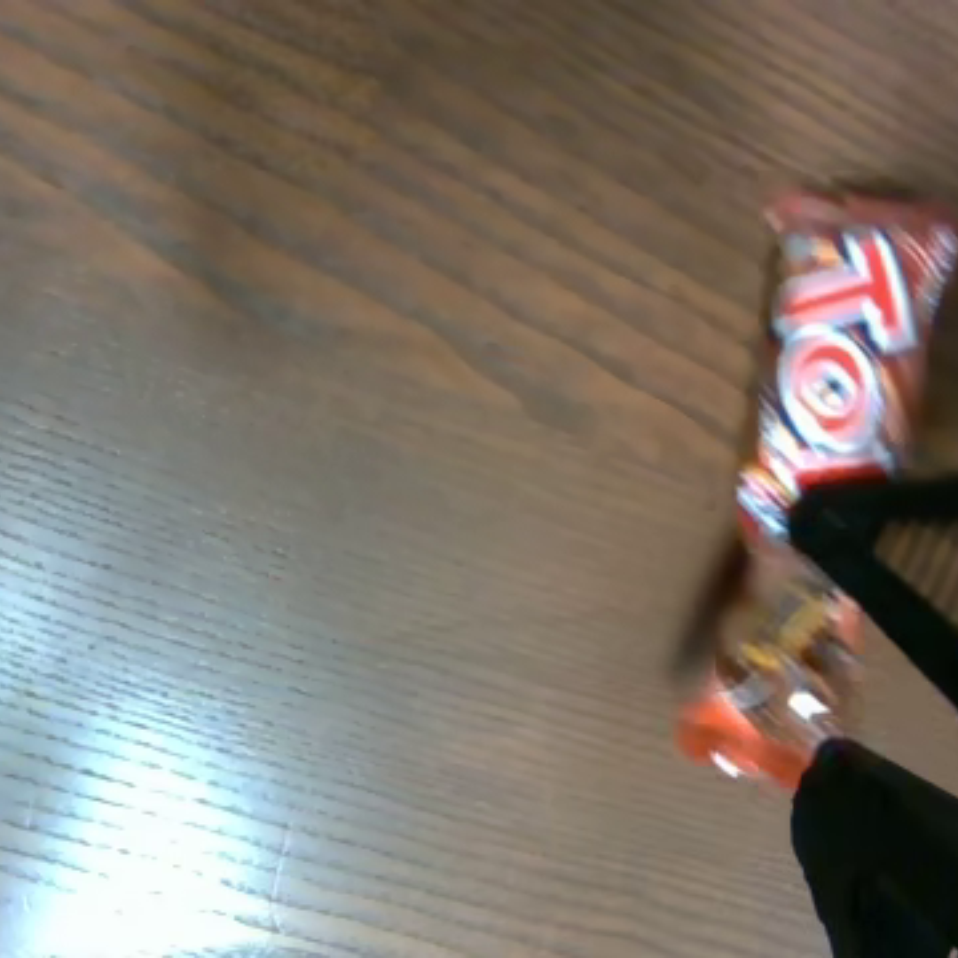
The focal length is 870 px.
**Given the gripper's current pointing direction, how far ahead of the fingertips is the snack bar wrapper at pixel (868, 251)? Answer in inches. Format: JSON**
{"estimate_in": 6.9}

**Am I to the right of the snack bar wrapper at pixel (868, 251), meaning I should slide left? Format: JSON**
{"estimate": false}

